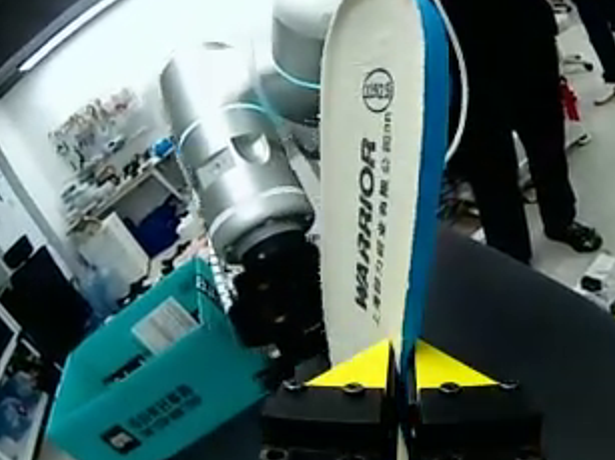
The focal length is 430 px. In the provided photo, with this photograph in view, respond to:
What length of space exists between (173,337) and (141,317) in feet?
0.215

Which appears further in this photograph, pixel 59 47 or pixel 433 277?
pixel 59 47

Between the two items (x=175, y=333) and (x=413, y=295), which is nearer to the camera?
(x=413, y=295)

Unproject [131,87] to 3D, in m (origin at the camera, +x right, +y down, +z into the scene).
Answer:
(-1.888, -1.396, 3.949)

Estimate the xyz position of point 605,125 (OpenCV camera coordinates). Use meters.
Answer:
(1.525, -0.535, 1.746)

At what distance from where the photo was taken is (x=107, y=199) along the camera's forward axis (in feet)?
12.973

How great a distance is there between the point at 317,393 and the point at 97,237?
12.443 ft

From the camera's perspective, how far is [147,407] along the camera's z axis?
1.667 feet

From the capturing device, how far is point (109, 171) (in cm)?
417.4

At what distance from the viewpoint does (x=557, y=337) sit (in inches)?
14.19

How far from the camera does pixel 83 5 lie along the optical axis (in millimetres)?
3289

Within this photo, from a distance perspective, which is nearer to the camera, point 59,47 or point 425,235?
point 425,235

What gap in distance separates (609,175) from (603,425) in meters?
1.662

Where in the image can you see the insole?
[381, 163]

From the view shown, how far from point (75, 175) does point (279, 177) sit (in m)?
4.566

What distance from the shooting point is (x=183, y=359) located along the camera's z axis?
49.8 cm

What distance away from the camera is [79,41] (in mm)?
3591

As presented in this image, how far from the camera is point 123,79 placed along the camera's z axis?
3.888 metres
